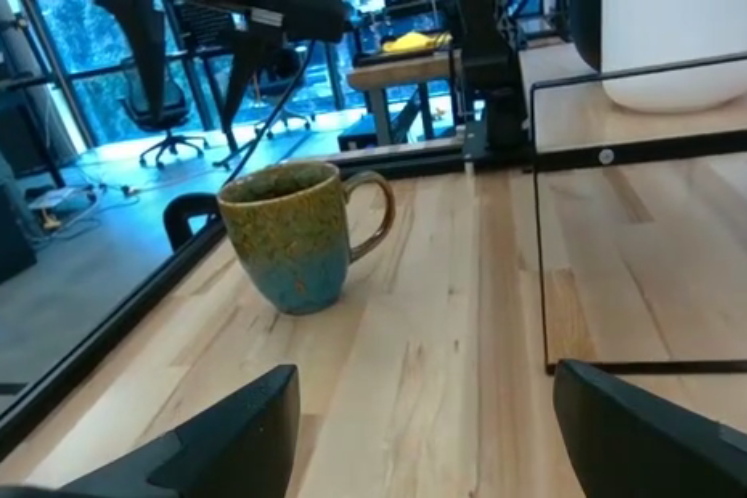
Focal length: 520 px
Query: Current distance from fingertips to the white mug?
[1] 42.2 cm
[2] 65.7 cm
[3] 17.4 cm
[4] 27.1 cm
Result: 4
